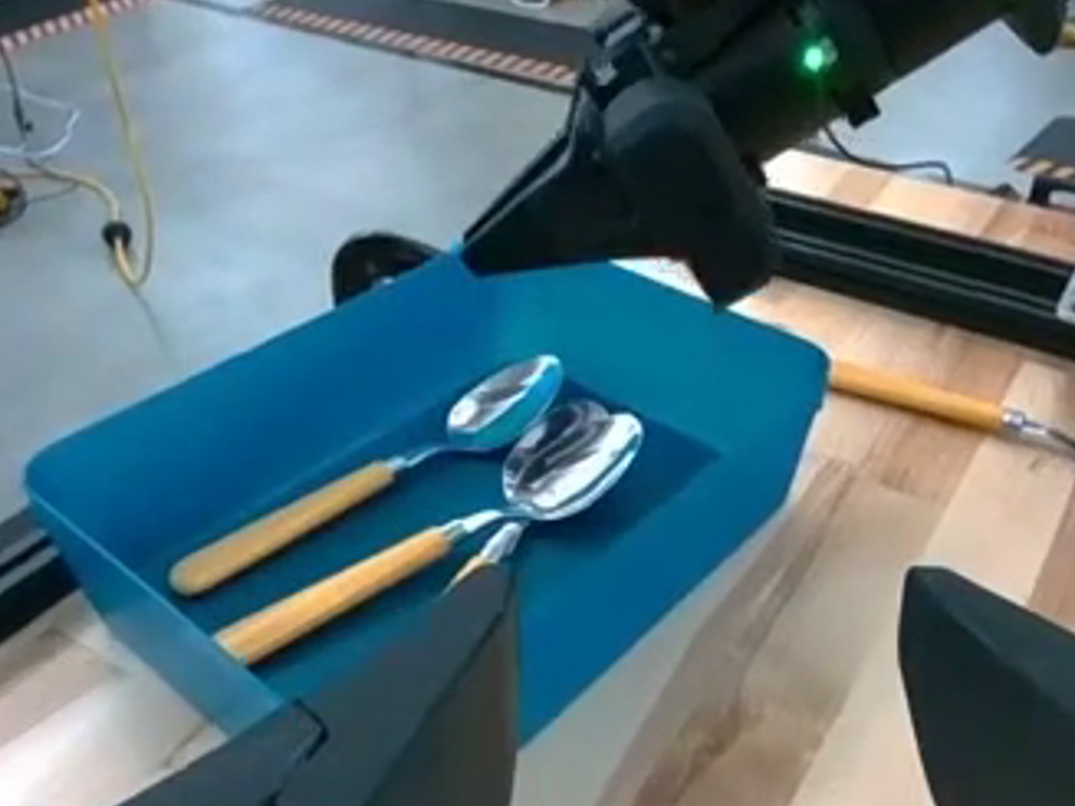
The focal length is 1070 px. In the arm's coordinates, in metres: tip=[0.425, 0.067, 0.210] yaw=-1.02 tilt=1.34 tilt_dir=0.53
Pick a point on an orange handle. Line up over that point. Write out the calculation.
Orange handle: at (918, 396)
Going straight down, the gripper lands: below the picture
Gap right in the picture ≈ 0.143 m
Gap up in the picture ≈ 0.352 m
Picture right, in the arm's axes = (cos(yaw), sin(yaw)) = (cos(-1.02), sin(-1.02)) = (0.523, -0.852)
Picture up, in the arm's axes = (-sin(yaw), cos(yaw)) = (0.852, 0.523)
Move = gap right · picture right + gap up · picture up = 0.143 · (0.523, -0.852) + 0.352 · (0.852, 0.523) = (0.375, 0.062) m
New position = tip + move = (0.425, 0.067) + (0.375, 0.062) = (0.800, 0.129) m
Distance to move = √(0.375² + 0.062²) = 0.380 m
Lined up to begin with (within 0.02 m)? 0.380 ≥ 0.02, so no
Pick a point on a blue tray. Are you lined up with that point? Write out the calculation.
Blue tray: at (333, 396)
Going straight down, the gripper lands: below the picture
Gap right in the picture ≈ -0.125 m
Gap up in the picture ≈ 0.313 m
Picture right, in the arm's axes = (cos(yaw), sin(yaw)) = (cos(-1.02), sin(-1.02)) = (0.523, -0.852)
Picture up, in the arm's axes = (-sin(yaw), cos(yaw)) = (0.852, 0.523)
Move = gap right · picture right + gap up · picture up = -0.125 · (0.523, -0.852) + 0.313 · (0.852, 0.523) = (0.201, 0.270) m
New position = tip + move = (0.425, 0.067) + (0.201, 0.270) = (0.626, 0.337) m
Distance to move = √(0.201² + 0.270²) = 0.337 m
Lined up (within 0.02 m)? 0.337 ≥ 0.02, so no
